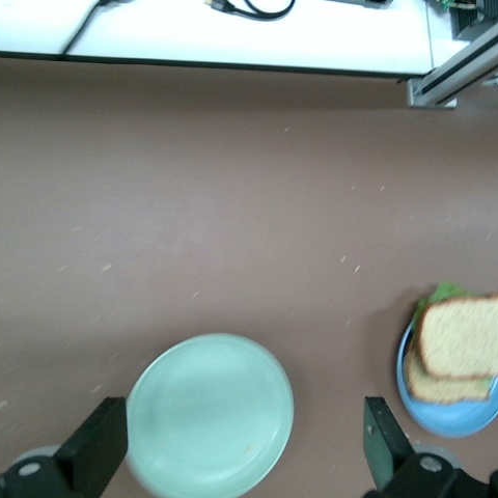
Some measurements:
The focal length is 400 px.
Question: Which way is the pale green plate at (212, 405) from the gripper, left or right? Reply in plain English.
Answer: From what I can see, left.

Question: How far must you still advance to be level with the pale green plate at (212, 405), in centimeters? Reply in plain English.
Answer: Something like 32 centimeters.

